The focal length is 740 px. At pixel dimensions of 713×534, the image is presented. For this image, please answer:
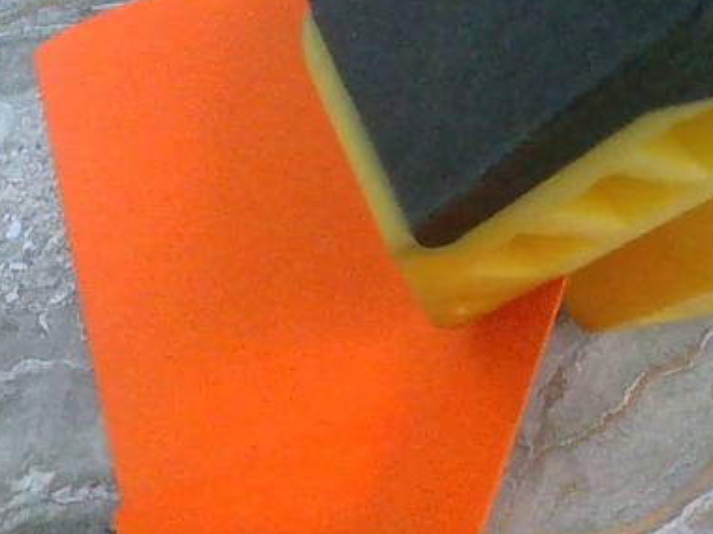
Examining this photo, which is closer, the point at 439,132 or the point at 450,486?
the point at 439,132

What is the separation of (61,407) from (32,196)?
44 millimetres

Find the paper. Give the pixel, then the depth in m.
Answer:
[266,275], 0.129 m

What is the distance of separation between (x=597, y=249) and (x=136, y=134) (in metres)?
0.103

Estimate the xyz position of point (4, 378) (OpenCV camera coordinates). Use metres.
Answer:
(-0.060, 0.019, 0.128)

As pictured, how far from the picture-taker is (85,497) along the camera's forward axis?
11.8 cm

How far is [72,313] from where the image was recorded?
133 millimetres

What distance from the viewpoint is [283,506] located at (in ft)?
0.359

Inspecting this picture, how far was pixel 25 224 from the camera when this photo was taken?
0.142 m

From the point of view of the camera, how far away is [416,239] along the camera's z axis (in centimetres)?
6.6

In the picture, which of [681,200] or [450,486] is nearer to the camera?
[681,200]

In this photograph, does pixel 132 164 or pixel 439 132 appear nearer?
pixel 439 132

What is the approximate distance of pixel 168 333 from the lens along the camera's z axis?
12.6 cm

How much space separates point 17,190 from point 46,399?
0.044 metres

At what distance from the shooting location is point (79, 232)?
5.48 inches

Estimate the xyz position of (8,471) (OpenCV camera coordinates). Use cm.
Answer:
(-5.6, 3.3, 12.0)

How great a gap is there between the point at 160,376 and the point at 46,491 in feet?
0.082

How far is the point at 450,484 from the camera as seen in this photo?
10.3 centimetres
